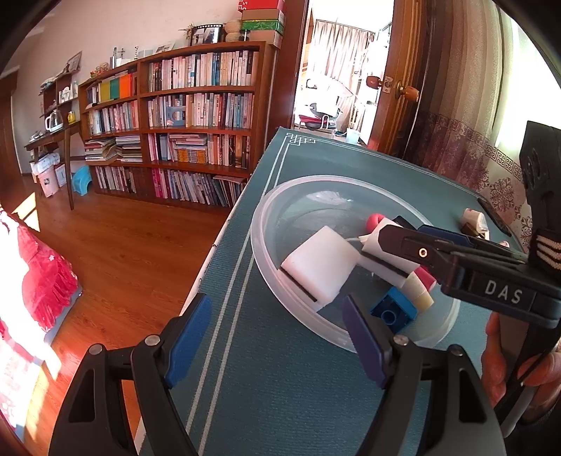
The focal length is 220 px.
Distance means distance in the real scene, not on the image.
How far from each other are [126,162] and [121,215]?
1.295 feet

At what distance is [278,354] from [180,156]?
140.3cm

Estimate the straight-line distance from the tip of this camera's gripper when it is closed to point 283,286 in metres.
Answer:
0.01

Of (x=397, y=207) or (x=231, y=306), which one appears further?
(x=397, y=207)

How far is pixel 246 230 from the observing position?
0.23m

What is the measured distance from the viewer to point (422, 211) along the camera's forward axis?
31.6 cm

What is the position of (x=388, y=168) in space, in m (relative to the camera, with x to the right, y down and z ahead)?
(0.261, -0.166, 0.435)

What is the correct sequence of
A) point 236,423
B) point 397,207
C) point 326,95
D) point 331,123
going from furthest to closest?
point 326,95, point 331,123, point 397,207, point 236,423

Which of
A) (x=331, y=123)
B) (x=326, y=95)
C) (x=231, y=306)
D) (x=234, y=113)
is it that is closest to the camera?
(x=231, y=306)

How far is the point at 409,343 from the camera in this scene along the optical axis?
0.220ft

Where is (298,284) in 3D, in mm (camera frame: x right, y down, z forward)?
(16, 33, 156)

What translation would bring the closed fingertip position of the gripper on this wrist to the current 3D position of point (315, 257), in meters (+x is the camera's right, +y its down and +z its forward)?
(0.029, -0.021, 0.030)

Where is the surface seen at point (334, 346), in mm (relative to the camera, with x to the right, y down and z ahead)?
(44, 81, 145)

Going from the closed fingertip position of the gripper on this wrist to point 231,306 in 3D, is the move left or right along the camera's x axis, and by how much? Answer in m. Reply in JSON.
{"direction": "left", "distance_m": 0.036}

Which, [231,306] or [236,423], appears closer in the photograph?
[236,423]

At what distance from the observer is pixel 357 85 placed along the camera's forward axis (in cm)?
325.9

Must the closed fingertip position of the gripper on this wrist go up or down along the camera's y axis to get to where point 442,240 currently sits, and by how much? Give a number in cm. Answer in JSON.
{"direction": "up", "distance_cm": 3.5}

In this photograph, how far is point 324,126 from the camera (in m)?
2.51

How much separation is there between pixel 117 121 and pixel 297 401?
1823 mm

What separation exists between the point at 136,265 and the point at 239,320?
1130mm

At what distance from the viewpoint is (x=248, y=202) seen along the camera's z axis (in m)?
0.27

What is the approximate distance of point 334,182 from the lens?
0.26 m

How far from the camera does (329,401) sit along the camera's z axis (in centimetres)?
11.3

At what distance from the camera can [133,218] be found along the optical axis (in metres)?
1.28

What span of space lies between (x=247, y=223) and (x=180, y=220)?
124.2 cm

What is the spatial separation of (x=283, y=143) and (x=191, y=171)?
1002mm

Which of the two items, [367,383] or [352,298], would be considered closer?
[352,298]
